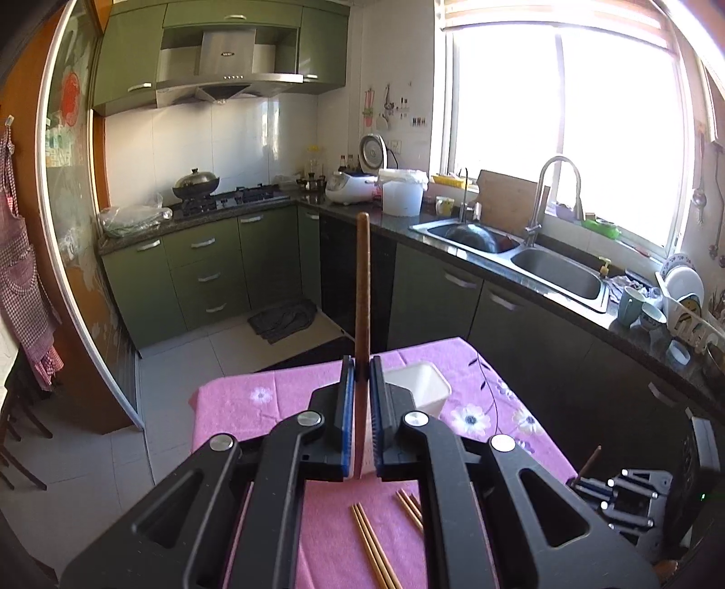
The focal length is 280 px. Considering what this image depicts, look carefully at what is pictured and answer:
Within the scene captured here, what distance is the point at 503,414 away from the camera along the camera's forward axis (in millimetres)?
428

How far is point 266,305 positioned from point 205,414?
1.536 meters

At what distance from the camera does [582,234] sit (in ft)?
2.966

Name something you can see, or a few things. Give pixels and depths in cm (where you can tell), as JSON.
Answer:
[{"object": "double sink", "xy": [557, 271], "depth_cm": 92.4}, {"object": "brown chopstick", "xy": [362, 290]}, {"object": "white utensil holder", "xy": [418, 389]}, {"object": "pink floral tablecloth", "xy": [254, 399], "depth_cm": 45.3}]

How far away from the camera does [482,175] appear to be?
1.238 meters

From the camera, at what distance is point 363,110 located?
1.676m

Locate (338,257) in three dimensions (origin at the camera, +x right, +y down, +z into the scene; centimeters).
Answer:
(-11.5, -21.1, 148.1)

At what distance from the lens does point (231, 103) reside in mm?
1523

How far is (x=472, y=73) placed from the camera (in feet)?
3.674

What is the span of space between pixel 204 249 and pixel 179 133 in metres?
0.934

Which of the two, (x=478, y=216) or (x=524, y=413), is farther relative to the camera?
(x=478, y=216)

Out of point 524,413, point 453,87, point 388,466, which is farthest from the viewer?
point 453,87

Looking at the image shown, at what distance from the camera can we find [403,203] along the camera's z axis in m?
1.261

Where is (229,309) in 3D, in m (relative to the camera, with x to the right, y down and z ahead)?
(-0.859, 0.080, 1.699)

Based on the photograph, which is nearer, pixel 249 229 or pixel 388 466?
pixel 388 466

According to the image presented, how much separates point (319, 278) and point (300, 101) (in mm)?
1515

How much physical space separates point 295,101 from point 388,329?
1929 mm

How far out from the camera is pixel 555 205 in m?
0.969
